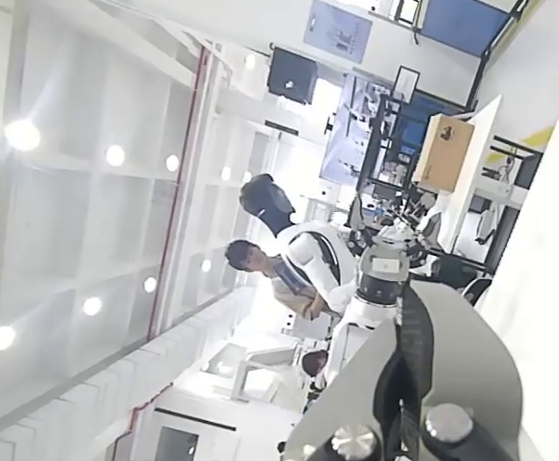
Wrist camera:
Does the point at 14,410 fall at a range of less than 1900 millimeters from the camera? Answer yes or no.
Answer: no
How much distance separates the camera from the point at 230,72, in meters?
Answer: 6.153 meters
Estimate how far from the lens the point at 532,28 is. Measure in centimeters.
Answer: 367.6 centimeters
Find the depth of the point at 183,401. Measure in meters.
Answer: 5.953 meters
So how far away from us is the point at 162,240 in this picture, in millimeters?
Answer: 6066 millimeters
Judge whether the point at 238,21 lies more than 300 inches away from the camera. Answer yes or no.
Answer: no
